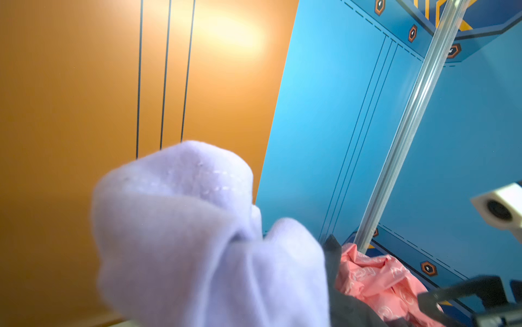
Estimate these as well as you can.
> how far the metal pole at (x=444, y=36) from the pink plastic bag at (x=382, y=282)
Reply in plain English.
Around 76.1 cm, point to point.
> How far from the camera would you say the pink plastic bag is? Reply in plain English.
It's about 49.7 cm away.
